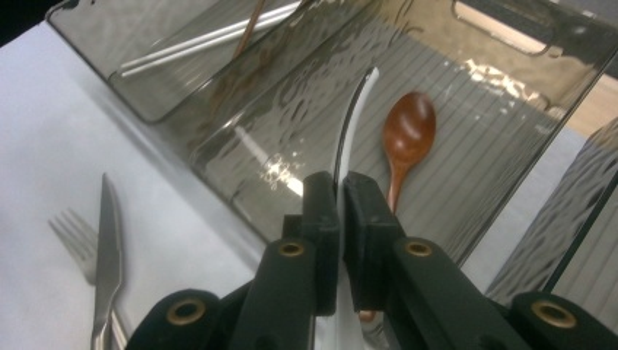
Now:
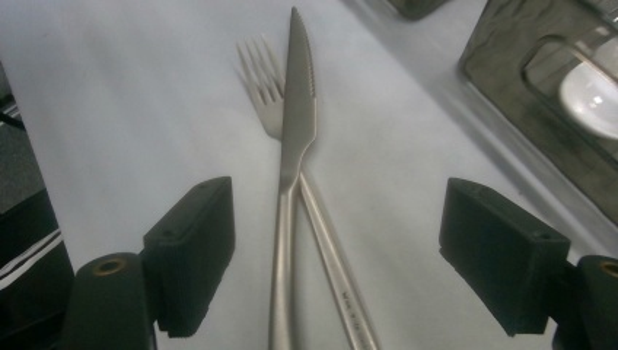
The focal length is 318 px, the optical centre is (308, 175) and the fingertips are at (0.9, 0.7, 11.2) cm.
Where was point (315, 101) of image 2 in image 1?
[121, 253]
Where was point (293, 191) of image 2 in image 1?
[105, 331]
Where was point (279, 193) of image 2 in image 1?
[92, 336]
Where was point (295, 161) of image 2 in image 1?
[106, 304]
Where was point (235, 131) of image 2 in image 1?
[60, 289]
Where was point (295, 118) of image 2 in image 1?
[104, 269]
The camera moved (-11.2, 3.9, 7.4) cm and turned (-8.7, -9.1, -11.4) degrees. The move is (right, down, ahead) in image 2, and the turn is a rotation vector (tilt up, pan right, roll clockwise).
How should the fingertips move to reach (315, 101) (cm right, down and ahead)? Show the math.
In image 1: (121, 253)
Lens distortion: small
Without the rotation = (121, 253) rotated by (8.7, 9.1, 11.4) degrees = (180, 170)
Shift in x = 180 - 315 = -135 px
Pixels from centre = 180 - 308 = -128 px
Depth = (focal length * move right - pixels from centre * move ahead) / shift = (318 * (-11.2) - (-128) * 7.4) / (-135) = (-3561.6 - (-947.2)) / (-135) = -2614.4 / (-135) = 19.4 cm
Right of the camera = (x - centre x) * depth / focal length = (315 - 308) * 19.4 / 318 = 0.4 cm
Down from the camera = (y - centre y) * depth / focal length = (101 - 175) * 19.4 / 318 = -4.5 cm
Offset = (right, down, depth) - fingertips = (0.4, -4.5, 19.4) - (0.9, 0.7, 11.2) = (-0.5, -5.2, 8.2) cm
Between the fingers? no
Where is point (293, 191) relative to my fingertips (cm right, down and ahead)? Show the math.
In image 1: (105, 331)
Lens distortion: small
Without the rotation = (105, 331) rotated by (8.7, 9.1, 11.4) degrees = (159, 233)
Shift in x = 159 - 293 = -134 px
Pixels from centre = 159 - 308 = -149 px
Depth = (focal length * move right - pixels from centre * move ahead) / shift = (318 * (-11.2) - (-149) * 7.4) / (-134) = (-3561.6 - (-1102.6)) / (-134) = -2459 / (-134) = 18.4 cm
Right of the camera = (x - centre x) * depth / focal length = (293 - 308) * 18.4 / 318 = -0.9 cm
Down from the camera = (y - centre y) * depth / focal length = (191 - 175) * 18.4 / 318 = 0.9 cm
Offset = (right, down, depth) - fingertips = (-0.9, 0.9, 18.4) - (0.9, 0.7, 11.2) = (-1.8, 0.2, 7.2) cm
Between the fingers? no
